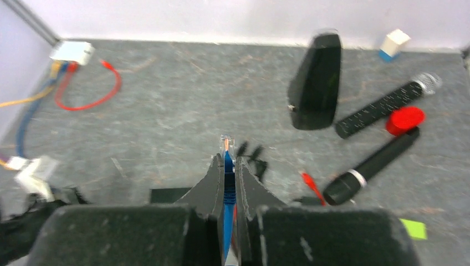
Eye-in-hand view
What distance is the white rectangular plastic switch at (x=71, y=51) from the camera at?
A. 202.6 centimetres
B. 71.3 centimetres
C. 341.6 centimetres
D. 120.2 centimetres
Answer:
B. 71.3 centimetres
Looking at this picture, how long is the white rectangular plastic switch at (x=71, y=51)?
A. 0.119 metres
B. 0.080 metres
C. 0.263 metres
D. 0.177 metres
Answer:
A. 0.119 metres
